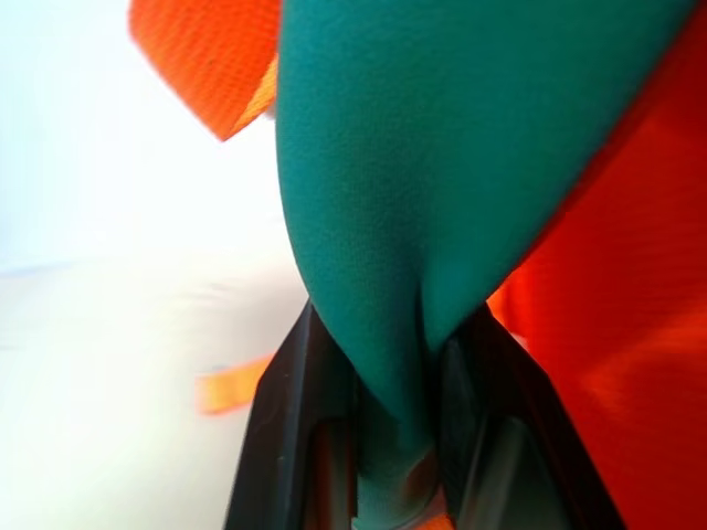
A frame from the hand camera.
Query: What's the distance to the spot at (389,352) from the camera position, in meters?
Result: About 0.063 meters.
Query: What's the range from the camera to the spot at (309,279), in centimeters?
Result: About 6.2 centimeters.
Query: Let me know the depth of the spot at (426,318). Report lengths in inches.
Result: About 2.5 inches.
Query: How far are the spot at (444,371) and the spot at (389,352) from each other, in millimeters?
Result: About 10 millimeters.
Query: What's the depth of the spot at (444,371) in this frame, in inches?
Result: About 2.6 inches.
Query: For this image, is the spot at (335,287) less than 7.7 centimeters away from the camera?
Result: Yep.
